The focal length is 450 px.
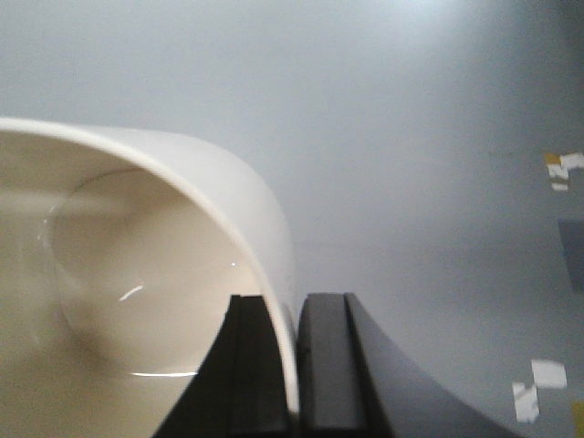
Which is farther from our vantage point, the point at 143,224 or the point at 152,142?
the point at 143,224

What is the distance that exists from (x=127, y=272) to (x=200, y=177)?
89mm

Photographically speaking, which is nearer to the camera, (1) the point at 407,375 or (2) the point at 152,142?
(1) the point at 407,375

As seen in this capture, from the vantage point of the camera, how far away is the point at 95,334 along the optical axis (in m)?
0.167

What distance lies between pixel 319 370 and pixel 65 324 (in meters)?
0.123

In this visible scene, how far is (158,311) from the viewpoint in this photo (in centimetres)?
16.7

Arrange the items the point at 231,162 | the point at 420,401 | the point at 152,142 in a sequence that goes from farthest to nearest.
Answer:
the point at 231,162, the point at 152,142, the point at 420,401

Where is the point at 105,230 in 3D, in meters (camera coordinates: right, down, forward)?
(-0.068, 0.010, 0.166)

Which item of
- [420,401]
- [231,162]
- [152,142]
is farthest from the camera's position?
[231,162]

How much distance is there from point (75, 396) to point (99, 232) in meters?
0.055

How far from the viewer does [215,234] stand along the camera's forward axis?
0.166 meters

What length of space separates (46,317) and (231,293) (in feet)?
0.220

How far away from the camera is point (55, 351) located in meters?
0.162

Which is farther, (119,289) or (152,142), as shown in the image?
(119,289)

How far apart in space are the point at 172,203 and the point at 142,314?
4.2 centimetres

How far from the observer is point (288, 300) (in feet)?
0.369

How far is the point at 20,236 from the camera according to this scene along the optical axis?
0.155m

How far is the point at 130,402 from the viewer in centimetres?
15.2

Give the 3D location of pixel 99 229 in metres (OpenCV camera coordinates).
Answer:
(-0.070, 0.009, 0.166)

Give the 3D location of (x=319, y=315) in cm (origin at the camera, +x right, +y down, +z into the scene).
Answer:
(0.6, 2.5, 10.1)

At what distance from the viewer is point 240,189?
0.401ft

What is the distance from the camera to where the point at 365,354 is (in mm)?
86

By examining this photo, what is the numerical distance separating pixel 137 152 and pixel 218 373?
43 millimetres
